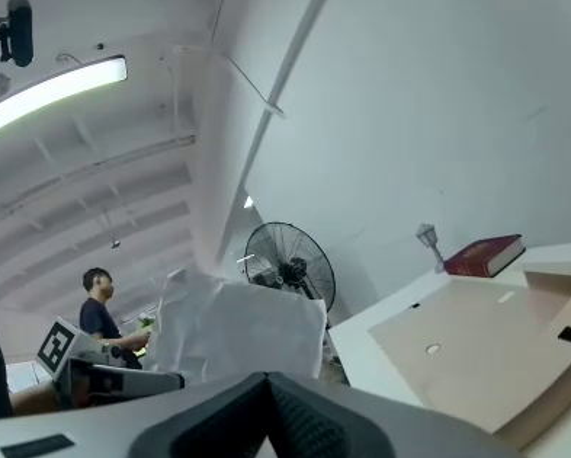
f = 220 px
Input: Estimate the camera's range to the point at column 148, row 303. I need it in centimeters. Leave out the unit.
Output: 442
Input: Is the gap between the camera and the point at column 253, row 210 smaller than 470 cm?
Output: yes
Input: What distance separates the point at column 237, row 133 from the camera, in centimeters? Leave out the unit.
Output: 194
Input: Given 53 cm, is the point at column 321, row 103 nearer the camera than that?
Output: no
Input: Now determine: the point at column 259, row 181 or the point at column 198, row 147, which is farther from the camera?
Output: point at column 198, row 147
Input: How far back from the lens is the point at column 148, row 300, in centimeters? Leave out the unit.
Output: 443
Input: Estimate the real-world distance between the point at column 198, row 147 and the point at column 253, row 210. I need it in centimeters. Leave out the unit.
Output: 123
